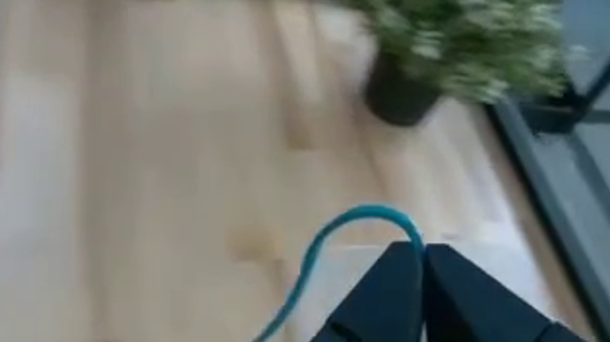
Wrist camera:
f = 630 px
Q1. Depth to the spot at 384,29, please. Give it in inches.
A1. 16.9 in

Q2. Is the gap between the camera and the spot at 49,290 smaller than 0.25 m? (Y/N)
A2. N

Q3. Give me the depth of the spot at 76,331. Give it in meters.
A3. 0.372 m

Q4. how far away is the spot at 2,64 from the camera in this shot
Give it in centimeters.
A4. 48.1 cm

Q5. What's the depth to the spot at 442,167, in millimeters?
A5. 537 mm

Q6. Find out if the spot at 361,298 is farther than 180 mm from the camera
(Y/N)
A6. N

